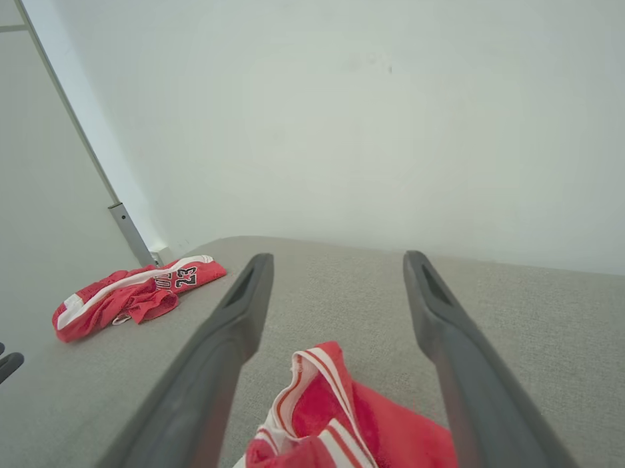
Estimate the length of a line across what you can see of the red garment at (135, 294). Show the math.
True span: about 24.6 cm
Edge pixels: (53, 317), (225, 271)
Apparent span = sqrt((225 - 53)^2 + (317 - 271)^2) = 178 px
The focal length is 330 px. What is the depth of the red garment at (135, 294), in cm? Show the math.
Distance from the camera = focal length * true span / apparent span = 330 * 24.6 / 178 = 45.6 cm
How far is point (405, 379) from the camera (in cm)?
27.2
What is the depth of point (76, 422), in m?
0.316
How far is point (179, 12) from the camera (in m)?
0.651
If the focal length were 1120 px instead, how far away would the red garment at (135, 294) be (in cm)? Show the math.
Distance from the camera = focal length * true span / apparent span = 1120 * 24.6 / 178 = 154.8 cm
